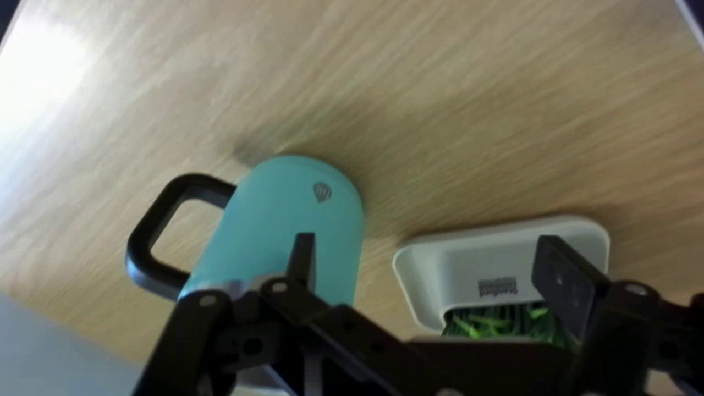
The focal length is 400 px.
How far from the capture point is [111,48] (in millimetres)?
228

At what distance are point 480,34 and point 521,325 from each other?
6.78 inches

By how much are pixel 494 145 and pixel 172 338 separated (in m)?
0.20

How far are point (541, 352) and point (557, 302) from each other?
2.27 inches

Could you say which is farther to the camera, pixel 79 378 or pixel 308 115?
pixel 79 378

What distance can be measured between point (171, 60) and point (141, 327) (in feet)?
1.10

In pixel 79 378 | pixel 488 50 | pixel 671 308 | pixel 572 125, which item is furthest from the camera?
pixel 79 378

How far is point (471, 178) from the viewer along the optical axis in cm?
25.3

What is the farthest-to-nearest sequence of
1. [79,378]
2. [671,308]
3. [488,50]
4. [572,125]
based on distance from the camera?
[79,378]
[572,125]
[488,50]
[671,308]

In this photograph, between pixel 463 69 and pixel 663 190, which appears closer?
pixel 463 69

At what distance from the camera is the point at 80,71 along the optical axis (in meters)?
0.24

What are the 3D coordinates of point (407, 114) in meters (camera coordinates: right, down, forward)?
(0.031, -0.049, 0.230)

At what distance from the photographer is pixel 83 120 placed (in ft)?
0.87

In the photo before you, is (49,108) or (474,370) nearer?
(474,370)

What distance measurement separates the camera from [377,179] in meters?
0.26

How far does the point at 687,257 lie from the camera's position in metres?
0.27

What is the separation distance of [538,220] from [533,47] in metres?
0.12

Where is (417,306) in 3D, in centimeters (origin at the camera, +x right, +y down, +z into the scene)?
(5.4, 8.9, 33.6)

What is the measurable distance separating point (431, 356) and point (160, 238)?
30.4cm

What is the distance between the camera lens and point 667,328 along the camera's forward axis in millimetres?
111

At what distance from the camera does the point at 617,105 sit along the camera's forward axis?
0.21 meters

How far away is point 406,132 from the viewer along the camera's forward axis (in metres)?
0.24

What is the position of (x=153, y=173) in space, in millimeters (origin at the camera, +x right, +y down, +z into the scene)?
(-141, -19, 287)
